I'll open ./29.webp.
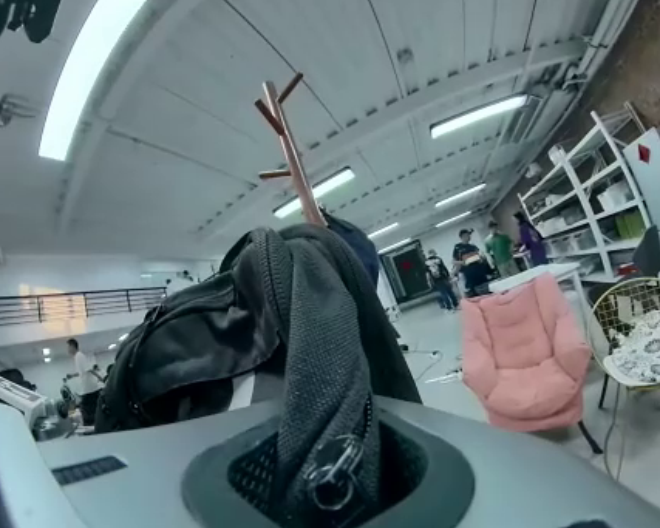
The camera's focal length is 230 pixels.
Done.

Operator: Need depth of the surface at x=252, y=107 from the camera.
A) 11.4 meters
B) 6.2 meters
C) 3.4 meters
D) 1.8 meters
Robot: D
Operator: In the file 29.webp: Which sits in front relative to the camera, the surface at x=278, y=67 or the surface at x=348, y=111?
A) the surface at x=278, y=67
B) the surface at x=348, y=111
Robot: A
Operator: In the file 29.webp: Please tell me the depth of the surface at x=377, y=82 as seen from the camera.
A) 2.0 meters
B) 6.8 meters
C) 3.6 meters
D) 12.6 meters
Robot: A
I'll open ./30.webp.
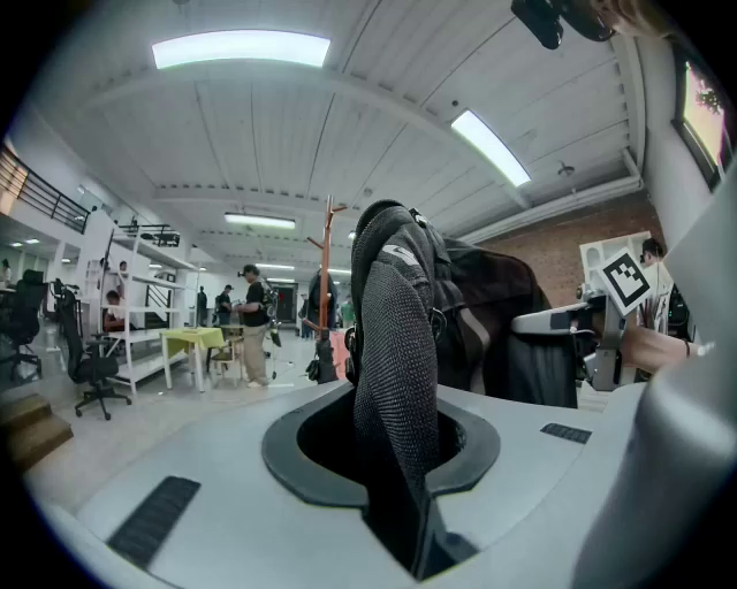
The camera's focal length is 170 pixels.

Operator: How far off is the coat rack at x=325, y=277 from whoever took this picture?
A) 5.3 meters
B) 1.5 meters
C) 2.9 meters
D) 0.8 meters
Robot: D
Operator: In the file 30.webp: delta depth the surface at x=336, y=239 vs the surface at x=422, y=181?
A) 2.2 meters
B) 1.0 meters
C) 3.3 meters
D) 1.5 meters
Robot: A
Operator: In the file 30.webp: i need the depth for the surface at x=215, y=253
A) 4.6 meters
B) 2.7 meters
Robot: A
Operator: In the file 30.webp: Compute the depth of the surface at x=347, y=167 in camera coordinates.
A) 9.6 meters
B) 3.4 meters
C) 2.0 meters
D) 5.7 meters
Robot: C
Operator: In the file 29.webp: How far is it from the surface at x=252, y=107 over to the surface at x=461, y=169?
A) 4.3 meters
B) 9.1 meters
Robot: A
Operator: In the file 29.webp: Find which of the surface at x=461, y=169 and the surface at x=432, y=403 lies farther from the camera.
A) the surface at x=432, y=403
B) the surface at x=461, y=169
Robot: B
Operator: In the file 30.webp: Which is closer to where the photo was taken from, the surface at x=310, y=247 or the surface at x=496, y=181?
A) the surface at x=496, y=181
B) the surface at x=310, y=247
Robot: A
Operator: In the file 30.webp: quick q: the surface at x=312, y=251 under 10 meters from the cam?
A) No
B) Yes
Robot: B
